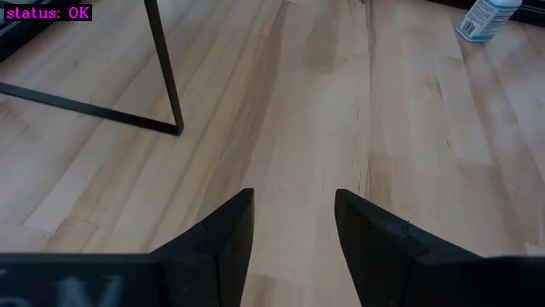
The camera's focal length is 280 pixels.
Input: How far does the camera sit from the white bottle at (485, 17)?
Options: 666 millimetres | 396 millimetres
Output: 396 millimetres
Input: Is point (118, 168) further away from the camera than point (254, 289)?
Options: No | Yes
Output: Yes
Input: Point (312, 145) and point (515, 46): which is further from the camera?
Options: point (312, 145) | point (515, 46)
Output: point (515, 46)
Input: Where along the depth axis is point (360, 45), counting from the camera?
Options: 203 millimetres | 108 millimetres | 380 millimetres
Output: 380 millimetres
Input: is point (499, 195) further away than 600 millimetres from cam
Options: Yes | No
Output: No
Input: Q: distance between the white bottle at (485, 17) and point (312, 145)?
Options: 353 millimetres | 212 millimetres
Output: 353 millimetres
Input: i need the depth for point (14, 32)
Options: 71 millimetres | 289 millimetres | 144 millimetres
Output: 289 millimetres
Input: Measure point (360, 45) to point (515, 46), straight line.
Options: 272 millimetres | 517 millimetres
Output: 272 millimetres
